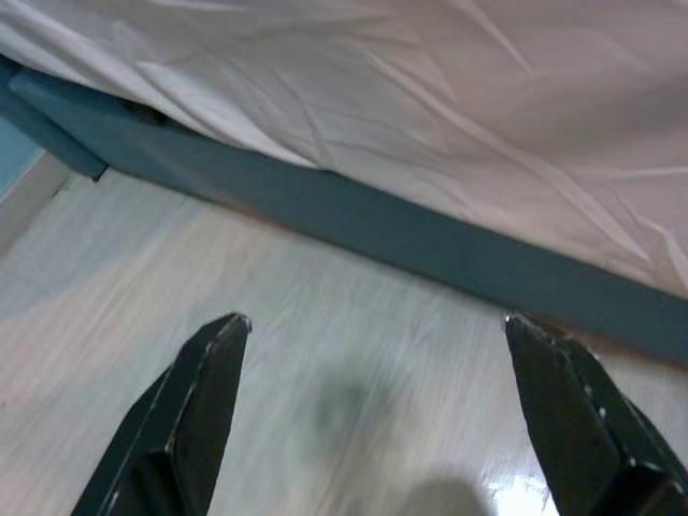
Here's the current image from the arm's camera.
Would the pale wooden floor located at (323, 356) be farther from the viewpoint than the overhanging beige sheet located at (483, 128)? yes
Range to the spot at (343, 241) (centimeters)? 55.4 centimeters
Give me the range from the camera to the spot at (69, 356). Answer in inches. 25.0 inches
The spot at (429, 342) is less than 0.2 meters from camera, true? no
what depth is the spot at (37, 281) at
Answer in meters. 0.721 meters
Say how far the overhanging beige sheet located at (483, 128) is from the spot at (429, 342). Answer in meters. 0.329 meters
